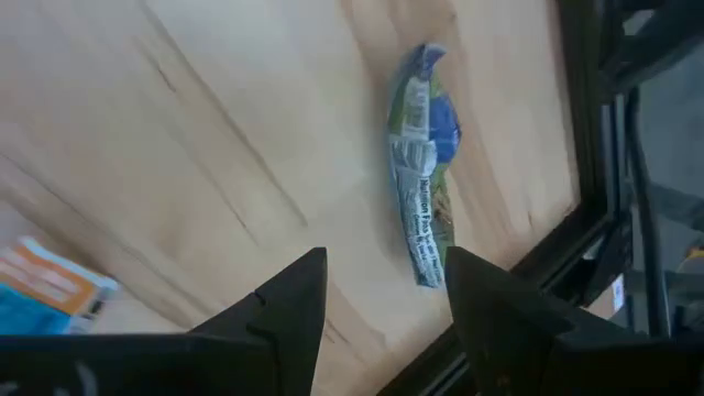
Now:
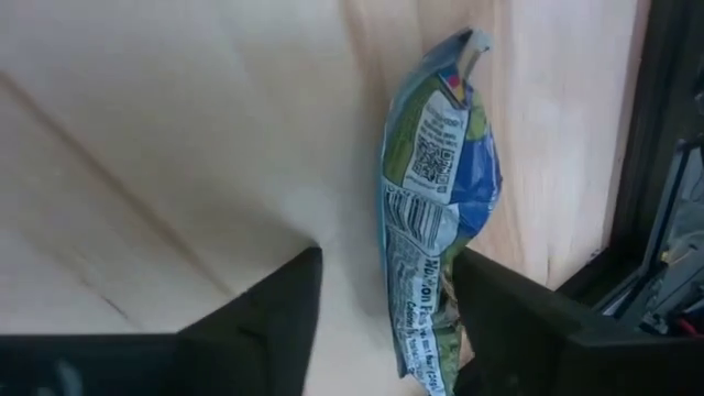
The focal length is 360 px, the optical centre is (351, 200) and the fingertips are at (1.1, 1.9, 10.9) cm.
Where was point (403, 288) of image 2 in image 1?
[410, 207]
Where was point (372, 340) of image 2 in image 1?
[396, 269]
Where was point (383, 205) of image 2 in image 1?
[391, 154]
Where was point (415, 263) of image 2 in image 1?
[415, 187]
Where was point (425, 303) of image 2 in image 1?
[424, 213]
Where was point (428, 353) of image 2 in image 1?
[433, 257]
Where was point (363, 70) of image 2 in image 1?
[364, 60]
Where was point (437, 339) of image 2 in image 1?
[437, 244]
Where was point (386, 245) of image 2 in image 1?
[397, 181]
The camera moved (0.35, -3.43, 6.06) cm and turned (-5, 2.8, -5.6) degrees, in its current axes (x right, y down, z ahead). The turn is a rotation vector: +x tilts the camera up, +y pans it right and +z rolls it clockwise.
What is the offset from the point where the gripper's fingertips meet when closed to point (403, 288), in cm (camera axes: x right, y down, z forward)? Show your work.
Match in image 1: (410, 207)
Lens distortion: small
Corrected for the turn = (410, 207) rotated by (5, -2.8, 5.6) degrees = (393, 180)
Disparity in y = 180 - 288 = -108 px
Pixels from centre = 180 - 200 = -20 px
Depth = (focal length * move down - pixels from centre * move ahead) / disparity = (360 * (-3.43) - (-20) * 6.06) / (-108) = (-1234.8 - (-121.2)) / (-108) = -1113.6 / (-108) = 10.3 cm
Right of the camera = (x - centre x) * depth / focal length = (403 - 351) * 10.3 / 360 = 1.5 cm
Down from the camera = (y - centre y) * depth / focal length = (288 - 200) * 10.3 / 360 = 2.5 cm
Offset = (right, down, depth) - fingertips = (1.5, 2.5, 10.3) - (1.1, 1.9, 10.9) = (0.4, 0.6, -0.6) cm
Between the fingers? yes
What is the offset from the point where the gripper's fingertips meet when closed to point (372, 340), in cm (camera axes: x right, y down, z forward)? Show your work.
Match in image 1: (396, 269)
Lens distortion: small
Corrected for the turn = (396, 269) rotated by (5, -2.8, 5.6) degrees = (372, 240)
Disparity in y = 240 - 340 = -100 px
Pixels from centre = 240 - 200 = 40 px
Depth = (focal length * move down - pixels from centre * move ahead) / disparity = (360 * (-3.43) - 40 * 6.06) / (-100) = (-1234.8 - 242.4) / (-100) = -1477.2 / (-100) = 14.8 cm
Right of the camera = (x - centre x) * depth / focal length = (372 - 351) * 14.8 / 360 = 0.9 cm
Down from the camera = (y - centre y) * depth / focal length = (340 - 200) * 14.8 / 360 = 5.8 cm
Offset = (right, down, depth) - fingertips = (0.9, 5.8, 14.8) - (1.1, 1.9, 10.9) = (-0.2, 3.9, 3.9) cm
Between the fingers? no
